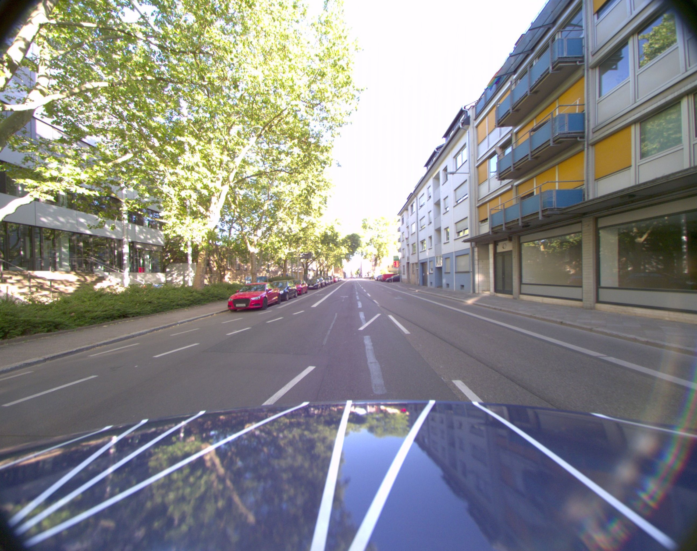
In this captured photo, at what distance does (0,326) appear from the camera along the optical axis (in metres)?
6.08

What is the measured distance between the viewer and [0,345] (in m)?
6.14

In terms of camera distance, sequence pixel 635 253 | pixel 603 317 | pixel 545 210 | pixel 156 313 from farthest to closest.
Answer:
pixel 635 253 > pixel 156 313 > pixel 545 210 > pixel 603 317

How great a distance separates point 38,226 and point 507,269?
30.6m

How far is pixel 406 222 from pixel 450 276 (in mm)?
20009

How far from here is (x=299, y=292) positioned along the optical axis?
22.1m

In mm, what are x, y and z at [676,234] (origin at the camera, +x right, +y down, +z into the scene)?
(16709, -2251, 12506)

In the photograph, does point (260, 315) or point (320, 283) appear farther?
point (320, 283)

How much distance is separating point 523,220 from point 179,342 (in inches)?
529

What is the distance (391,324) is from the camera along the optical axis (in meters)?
8.33

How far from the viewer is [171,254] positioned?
119ft

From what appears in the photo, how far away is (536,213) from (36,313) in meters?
17.3

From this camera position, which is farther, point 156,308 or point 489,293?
point 489,293

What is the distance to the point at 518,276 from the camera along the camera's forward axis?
42.3 ft

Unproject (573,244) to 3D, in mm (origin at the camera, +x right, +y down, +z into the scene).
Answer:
(11643, -1771, 12710)

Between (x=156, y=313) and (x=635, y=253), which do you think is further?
(x=635, y=253)

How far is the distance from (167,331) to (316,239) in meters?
26.8

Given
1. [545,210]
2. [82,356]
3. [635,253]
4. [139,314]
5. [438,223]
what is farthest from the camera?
[438,223]

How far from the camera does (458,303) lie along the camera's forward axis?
14665mm

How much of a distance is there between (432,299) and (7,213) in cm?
1827

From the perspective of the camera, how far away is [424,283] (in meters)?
31.8

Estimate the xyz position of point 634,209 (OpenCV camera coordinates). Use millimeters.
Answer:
(8714, -2103, 7486)

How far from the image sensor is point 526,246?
12.8 meters
